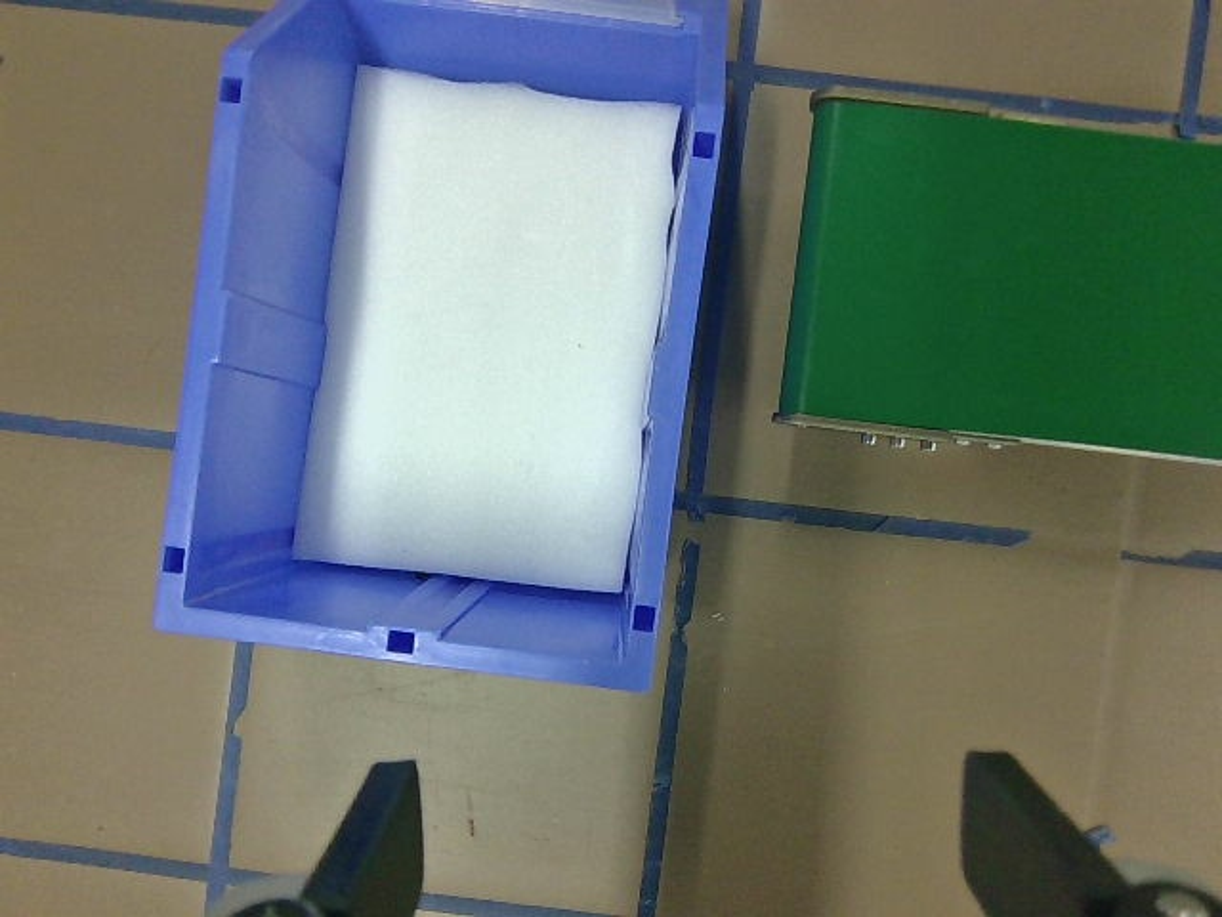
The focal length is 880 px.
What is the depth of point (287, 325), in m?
0.41
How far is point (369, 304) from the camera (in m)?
0.46
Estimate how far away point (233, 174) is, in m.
0.35
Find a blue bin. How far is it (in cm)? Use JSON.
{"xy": [235, 583], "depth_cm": 39.4}
